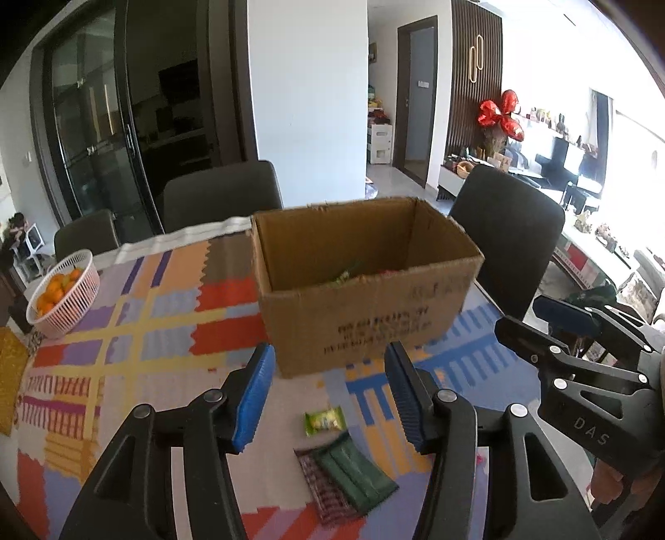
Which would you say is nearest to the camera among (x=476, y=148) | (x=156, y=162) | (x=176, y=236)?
(x=176, y=236)

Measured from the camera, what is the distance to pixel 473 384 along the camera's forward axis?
279 mm

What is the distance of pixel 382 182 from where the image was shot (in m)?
2.801

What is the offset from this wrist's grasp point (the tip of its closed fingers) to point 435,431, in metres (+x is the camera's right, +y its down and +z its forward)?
(0.033, 0.011, -0.066)

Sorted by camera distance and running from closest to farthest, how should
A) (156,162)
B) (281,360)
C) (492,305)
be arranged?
(281,360)
(492,305)
(156,162)

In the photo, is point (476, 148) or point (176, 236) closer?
point (176, 236)

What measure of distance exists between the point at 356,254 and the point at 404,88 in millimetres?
3478

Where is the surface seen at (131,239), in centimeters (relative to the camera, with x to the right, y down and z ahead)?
(-141.2, -31.0, 139.8)

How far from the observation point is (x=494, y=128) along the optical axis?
70.62 inches

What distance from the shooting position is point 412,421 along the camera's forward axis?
7.5 centimetres

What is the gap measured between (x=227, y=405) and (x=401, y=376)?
2.56 inches

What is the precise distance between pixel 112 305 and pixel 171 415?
1.692ft

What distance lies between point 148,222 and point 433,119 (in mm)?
2732

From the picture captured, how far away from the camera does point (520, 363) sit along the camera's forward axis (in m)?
0.289

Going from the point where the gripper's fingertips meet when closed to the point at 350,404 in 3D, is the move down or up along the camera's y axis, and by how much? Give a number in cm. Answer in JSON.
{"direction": "down", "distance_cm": 10.8}

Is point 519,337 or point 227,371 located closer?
point 519,337

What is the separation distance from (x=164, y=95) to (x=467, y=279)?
3.884m

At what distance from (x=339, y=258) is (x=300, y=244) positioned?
6.7 centimetres

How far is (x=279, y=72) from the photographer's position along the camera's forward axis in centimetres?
90.9

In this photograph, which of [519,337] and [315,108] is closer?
[519,337]

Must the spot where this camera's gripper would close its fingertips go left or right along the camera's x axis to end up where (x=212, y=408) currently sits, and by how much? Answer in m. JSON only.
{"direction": "left", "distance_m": 0.037}

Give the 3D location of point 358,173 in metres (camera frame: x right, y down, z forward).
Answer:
(0.172, -0.640, 1.391)

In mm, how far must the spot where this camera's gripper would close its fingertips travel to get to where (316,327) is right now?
107

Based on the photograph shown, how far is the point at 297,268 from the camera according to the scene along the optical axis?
1.207ft

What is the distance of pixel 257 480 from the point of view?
204 millimetres

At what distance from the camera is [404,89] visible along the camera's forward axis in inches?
101.23

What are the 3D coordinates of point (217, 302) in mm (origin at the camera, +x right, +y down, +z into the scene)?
(-188, 33, 401)
